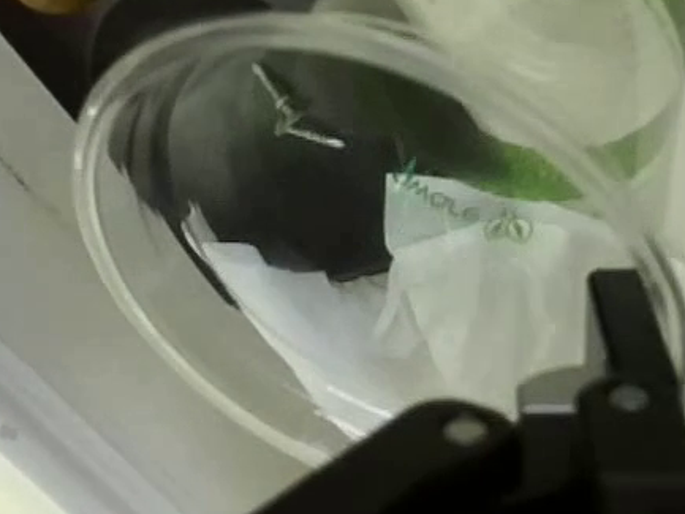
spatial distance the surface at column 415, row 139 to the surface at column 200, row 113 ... 0.065 meters
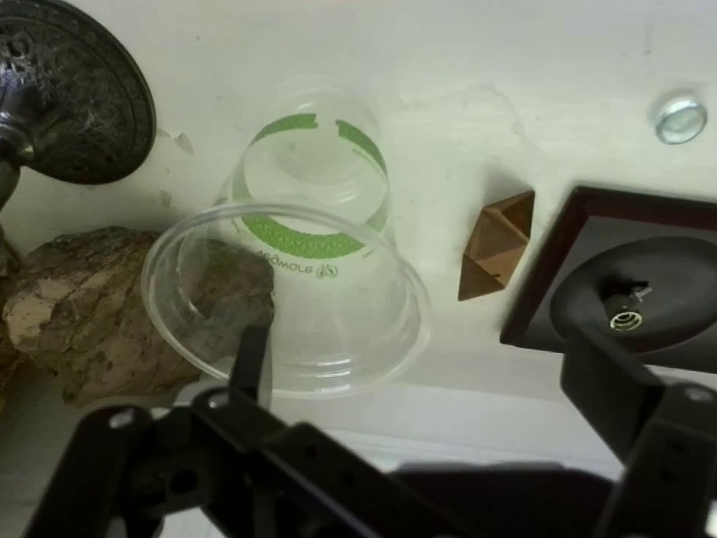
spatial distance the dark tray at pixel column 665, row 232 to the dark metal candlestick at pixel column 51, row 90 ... 0.279 meters
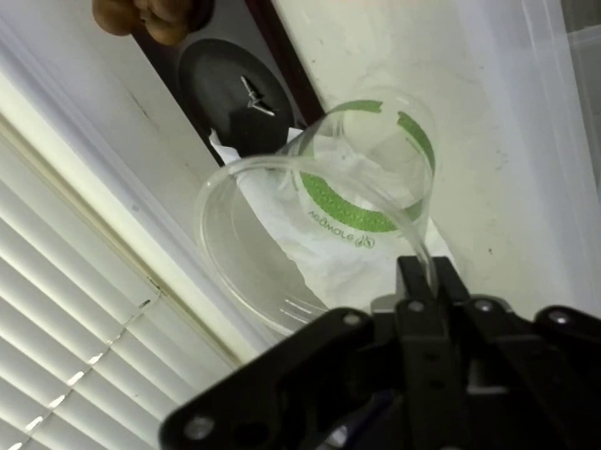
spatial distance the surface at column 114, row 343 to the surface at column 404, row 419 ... 0.357 meters
